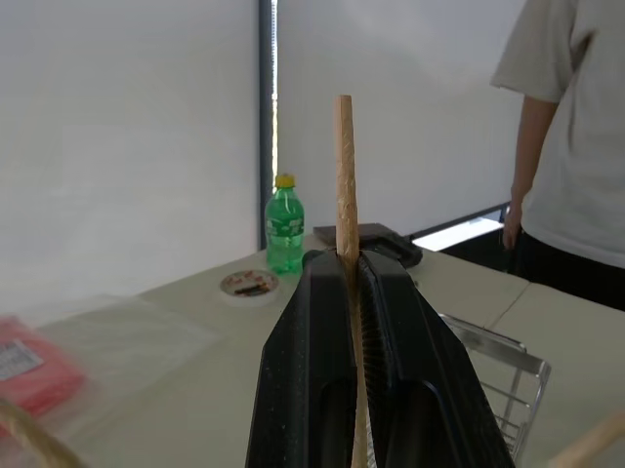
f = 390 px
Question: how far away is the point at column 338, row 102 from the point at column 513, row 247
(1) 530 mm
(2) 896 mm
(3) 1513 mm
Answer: 2

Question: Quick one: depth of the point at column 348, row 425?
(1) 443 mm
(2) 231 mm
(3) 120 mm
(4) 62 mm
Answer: 4

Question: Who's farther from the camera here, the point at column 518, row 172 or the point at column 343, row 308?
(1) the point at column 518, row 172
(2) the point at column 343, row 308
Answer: 1

